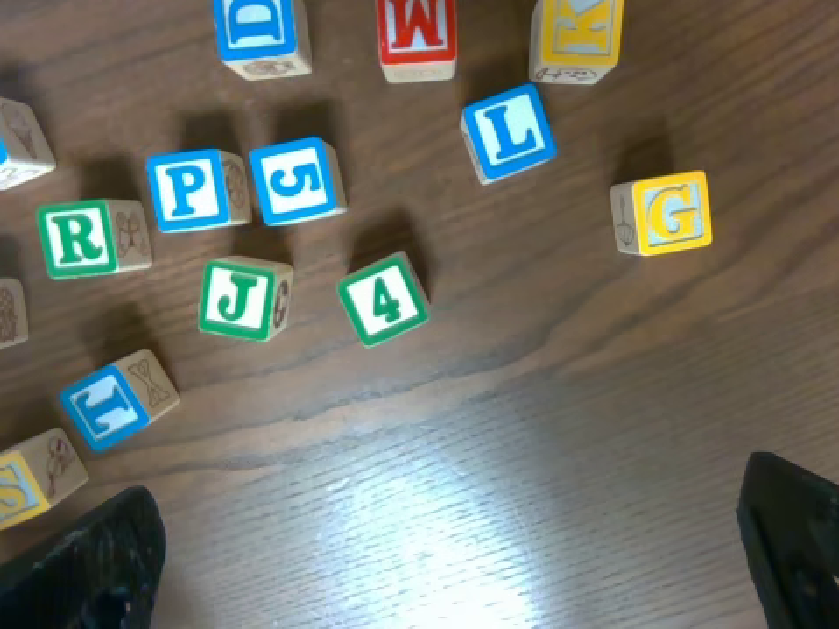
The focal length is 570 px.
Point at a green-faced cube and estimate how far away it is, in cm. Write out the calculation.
Position in the image: (380, 289)
Edges: (349, 317), (418, 284)
Apparent span = √((418 - 349)² + (317 - 284)²) = 76 px
Real span ≈ 3.2 cm
Depth = focal length × real span / apparent span = 570 × 3.2 / 76 = 24.0 cm
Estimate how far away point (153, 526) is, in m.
0.094
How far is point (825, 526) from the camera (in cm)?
7.4
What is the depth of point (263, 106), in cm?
25.1
